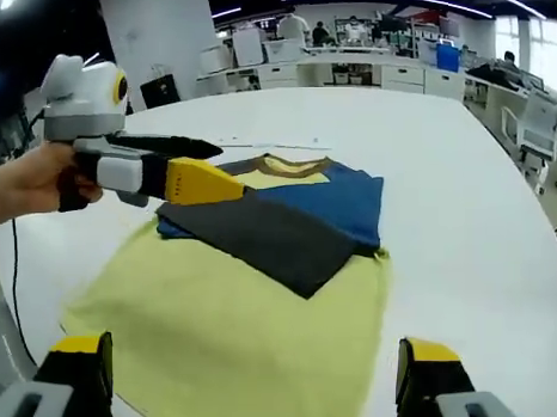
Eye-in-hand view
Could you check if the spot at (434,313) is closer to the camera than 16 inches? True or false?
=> true
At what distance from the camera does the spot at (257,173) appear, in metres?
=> 0.431 metres
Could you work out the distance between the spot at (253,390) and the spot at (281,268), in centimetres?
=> 13.0 centimetres
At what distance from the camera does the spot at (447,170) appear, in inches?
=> 15.0 inches
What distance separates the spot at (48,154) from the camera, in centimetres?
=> 13.3 centimetres
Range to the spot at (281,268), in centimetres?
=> 26.3 centimetres
